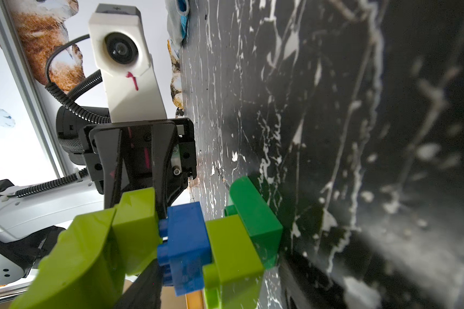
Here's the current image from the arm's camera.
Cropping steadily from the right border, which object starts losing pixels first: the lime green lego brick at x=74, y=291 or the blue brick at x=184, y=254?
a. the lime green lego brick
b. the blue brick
b. the blue brick
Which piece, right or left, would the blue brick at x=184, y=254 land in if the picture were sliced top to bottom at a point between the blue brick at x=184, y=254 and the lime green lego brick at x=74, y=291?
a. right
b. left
a. right
